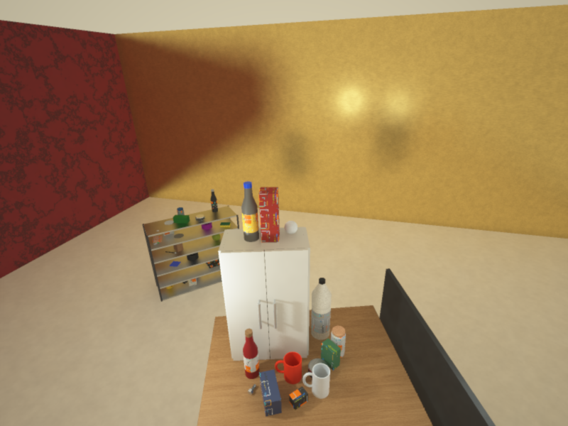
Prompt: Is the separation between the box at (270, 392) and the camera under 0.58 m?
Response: No.

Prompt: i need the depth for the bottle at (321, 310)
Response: 1.40 m.

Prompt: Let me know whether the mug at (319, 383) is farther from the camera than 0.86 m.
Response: Yes.

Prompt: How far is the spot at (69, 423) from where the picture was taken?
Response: Depth: 1.96 m.

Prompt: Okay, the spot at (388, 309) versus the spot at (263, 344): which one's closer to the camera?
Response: The spot at (263, 344), I think.

